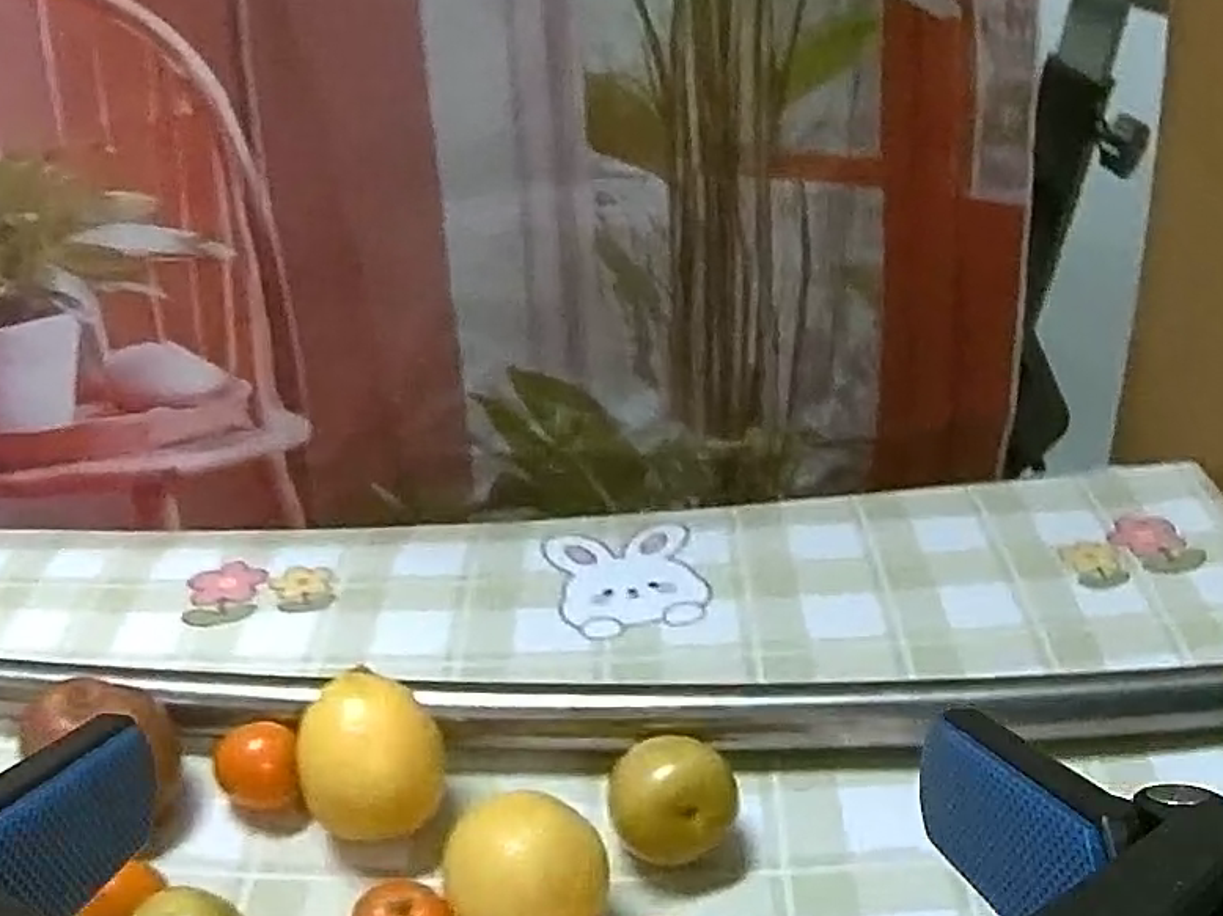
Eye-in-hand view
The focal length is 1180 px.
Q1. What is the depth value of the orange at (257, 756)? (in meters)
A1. About 0.443 m.

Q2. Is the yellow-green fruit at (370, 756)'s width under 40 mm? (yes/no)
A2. No.

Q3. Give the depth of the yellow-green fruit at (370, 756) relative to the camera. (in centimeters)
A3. About 41.6 cm.

